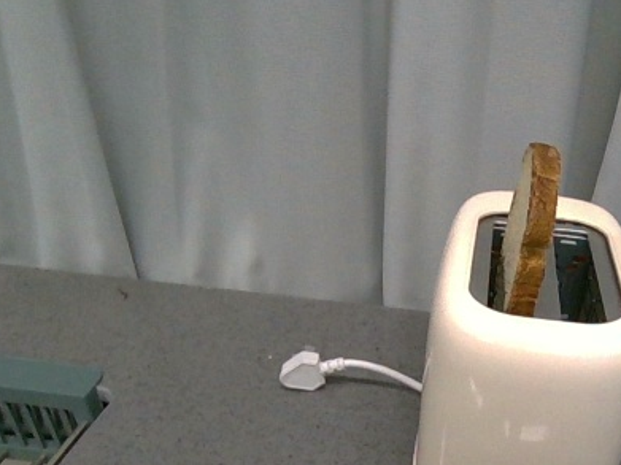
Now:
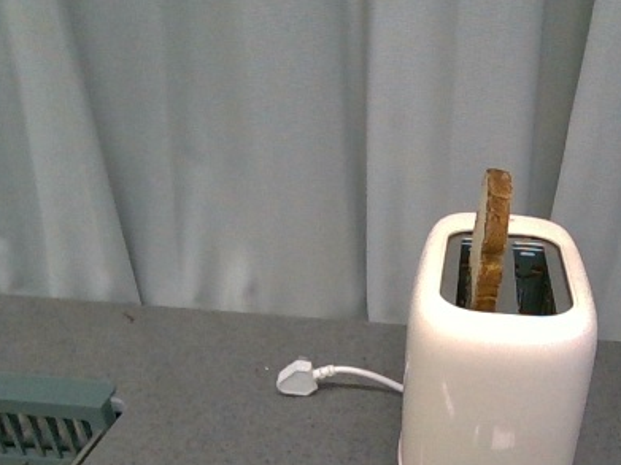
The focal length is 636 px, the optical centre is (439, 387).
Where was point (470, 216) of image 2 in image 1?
[506, 196]
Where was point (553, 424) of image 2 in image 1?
[595, 447]
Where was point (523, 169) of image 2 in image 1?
[564, 146]
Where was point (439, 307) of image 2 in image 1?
[468, 306]
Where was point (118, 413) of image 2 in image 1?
[105, 403]
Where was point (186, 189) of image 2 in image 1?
[186, 154]
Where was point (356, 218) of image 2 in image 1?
[373, 192]
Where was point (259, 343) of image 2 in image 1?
[263, 327]
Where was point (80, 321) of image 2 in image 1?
[70, 296]
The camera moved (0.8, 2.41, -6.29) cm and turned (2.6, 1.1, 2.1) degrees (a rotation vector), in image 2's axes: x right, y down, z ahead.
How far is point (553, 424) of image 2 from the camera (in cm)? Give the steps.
Match in image 1: (595, 447)
Lens distortion: small
Without the rotation = (595, 447) rotated by (-2.6, -1.1, -2.1) degrees = (585, 470)
Disparity in y = 470 − 424 = 46 px
Pixels from centre = 470 − 387 = 83 px
Depth = (focal length × move down − pixels from centre × move ahead) ÷ disparity = (636 × 2.41 − 83 × (-6.29)) ÷ 46 = (1532.76 − (-522.07)) ÷ 46 = 2054.83 ÷ 46 = 44.7 cm
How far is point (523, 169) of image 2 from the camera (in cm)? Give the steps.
Match in image 1: (564, 146)
Lens distortion: small
Without the rotation = (564, 146) rotated by (-2.6, -1.1, -2.1) degrees = (541, 175)
Disparity in x = 541 − 523 = 18 px
Pixels from centre = 541 − 439 = 102 px
Depth = (focal length × move right − pixels from centre × move ahead) ÷ disparity = (636 × 0.8 − 102 × (-6.29)) ÷ 18 = (508.8 − (-641.58)) ÷ 18 = 1150.38 ÷ 18 = 63.9 cm
